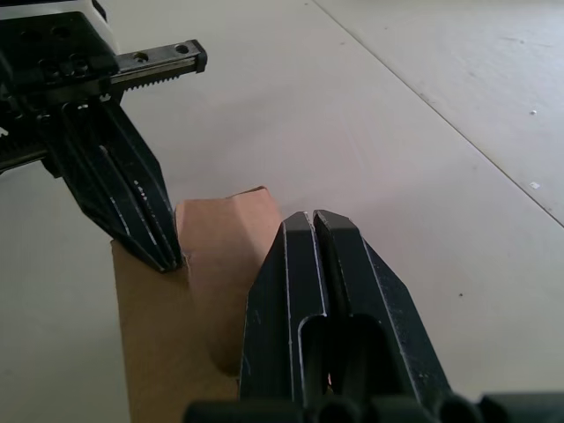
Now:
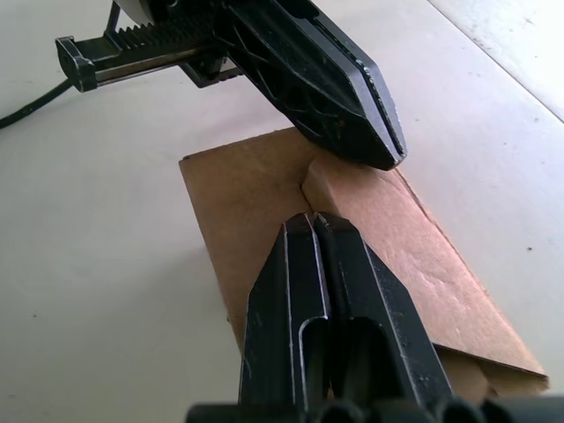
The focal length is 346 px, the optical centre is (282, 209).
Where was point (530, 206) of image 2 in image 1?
[463, 252]
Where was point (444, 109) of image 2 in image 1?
[388, 163]
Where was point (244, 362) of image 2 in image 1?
on the gripper
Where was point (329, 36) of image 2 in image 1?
moved
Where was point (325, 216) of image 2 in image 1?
on the gripper
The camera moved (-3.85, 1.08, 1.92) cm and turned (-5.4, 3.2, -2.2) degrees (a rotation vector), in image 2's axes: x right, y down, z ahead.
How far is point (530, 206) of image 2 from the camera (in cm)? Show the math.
Match in image 1: (463, 252)
Lens distortion: small
Without the rotation = (463, 252) rotated by (5.4, -3.2, 2.2) degrees = (437, 225)
Disparity in x = 437 − 530 = -93 px
Pixels from centre = 437 − 282 = 155 px
Depth = (focal length × move right − pixels from centre × move ahead) ÷ disparity = (346 × (-3.85) − 155 × 1.92) ÷ (-93) = (-1332.1 − 297.6) ÷ (-93) = -1629.7 ÷ (-93) = 17.5 cm
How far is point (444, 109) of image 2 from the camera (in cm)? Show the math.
Match in image 1: (388, 163)
Lens distortion: small
Without the rotation = (388, 163) rotated by (5.4, -3.2, 2.2) degrees = (371, 134)
Disparity in x = 371 − 444 = -73 px
Pixels from centre = 371 − 282 = 89 px
Depth = (focal length × move right − pixels from centre × move ahead) ÷ disparity = (346 × (-3.85) − 89 × 1.92) ÷ (-73) = (-1332.1 − 170.88) ÷ (-73) = -1502.98 ÷ (-73) = 20.6 cm
